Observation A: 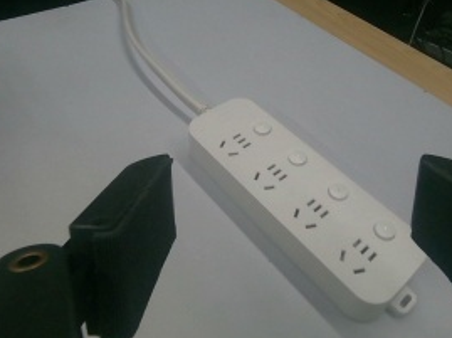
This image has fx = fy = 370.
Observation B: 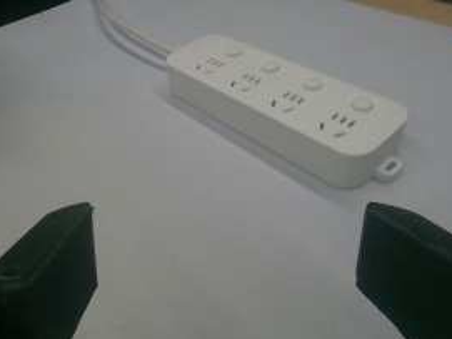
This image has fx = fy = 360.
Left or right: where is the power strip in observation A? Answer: right
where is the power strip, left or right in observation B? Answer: right
